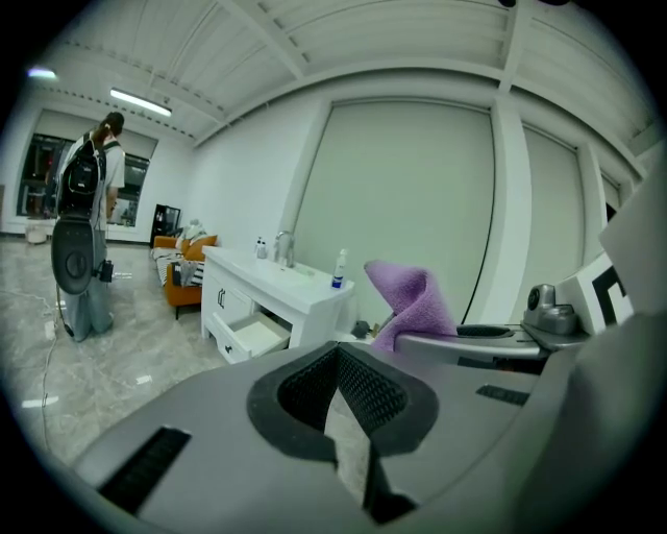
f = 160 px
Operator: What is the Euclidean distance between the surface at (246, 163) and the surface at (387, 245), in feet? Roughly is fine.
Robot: 6ft
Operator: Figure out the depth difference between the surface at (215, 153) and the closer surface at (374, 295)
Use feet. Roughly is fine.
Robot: 3ft
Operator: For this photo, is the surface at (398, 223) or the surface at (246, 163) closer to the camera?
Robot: The surface at (398, 223)
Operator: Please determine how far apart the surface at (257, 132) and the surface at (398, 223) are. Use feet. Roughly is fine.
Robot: 7ft
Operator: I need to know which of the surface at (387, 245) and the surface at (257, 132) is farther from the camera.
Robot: The surface at (257, 132)
